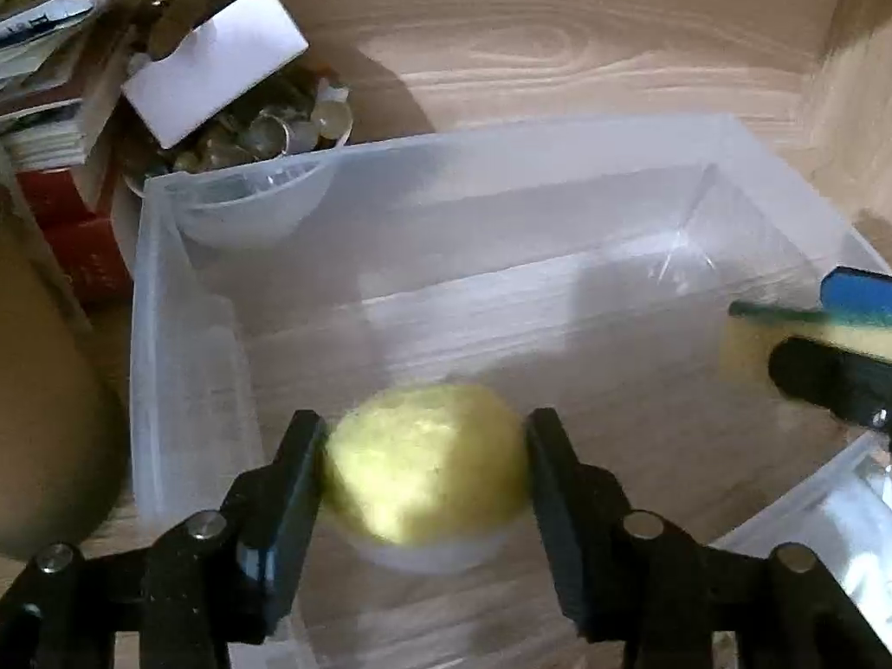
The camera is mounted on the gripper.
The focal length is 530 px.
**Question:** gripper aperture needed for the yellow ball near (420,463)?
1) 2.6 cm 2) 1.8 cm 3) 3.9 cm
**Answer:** 3

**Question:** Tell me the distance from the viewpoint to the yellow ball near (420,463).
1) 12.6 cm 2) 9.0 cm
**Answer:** 2

